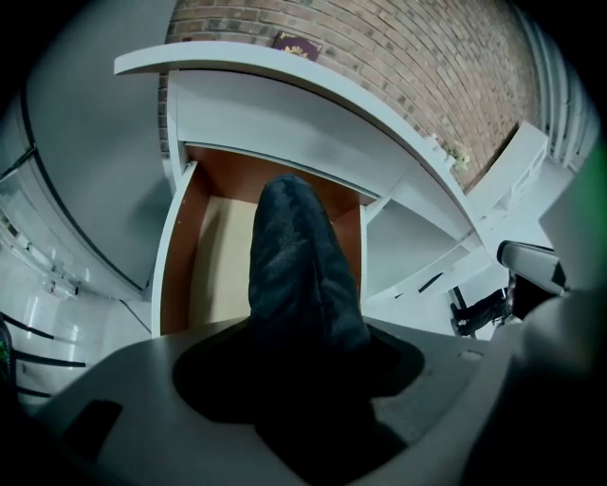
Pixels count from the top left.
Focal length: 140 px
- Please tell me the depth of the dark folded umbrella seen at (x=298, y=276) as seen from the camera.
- 3.8 in
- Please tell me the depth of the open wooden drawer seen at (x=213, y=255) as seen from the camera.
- 9.5 in
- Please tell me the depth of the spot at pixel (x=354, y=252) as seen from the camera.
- 9.8 in
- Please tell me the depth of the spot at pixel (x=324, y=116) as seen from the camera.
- 4.6 in
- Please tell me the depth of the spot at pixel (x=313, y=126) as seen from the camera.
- 5.0 in
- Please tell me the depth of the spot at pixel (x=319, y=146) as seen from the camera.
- 5.8 in
